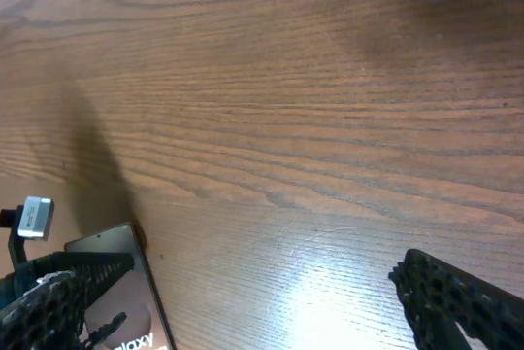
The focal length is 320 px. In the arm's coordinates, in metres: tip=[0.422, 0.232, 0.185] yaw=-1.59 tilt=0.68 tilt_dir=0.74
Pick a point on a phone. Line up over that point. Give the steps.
Phone: at (143, 333)
Where the gripper would land: (342, 224)
Gap right in the picture: about -0.216 m
Gap up in the picture: about -0.137 m
Picture right, in the arm's axes = (cos(yaw), sin(yaw)) = (cos(-1.59), sin(-1.59)) = (-0.019, -1.000)
Picture up, in the arm's axes = (-sin(yaw), cos(yaw)) = (1.000, -0.019)
Move = gap right * picture right + gap up * picture up = -0.216 * (-0.019, -1.000) + (-0.137) * (1.000, -0.019) = (-0.133, 0.219) m
New position = tip + move = (0.422, 0.232) + (-0.133, 0.219) = (0.289, 0.451) m
Length of the move = sqrt((-0.133)^2 + 0.219^2) = 0.256 m
Lined up to begin with (within 0.02 m)? 0.256 >= 0.02, so no
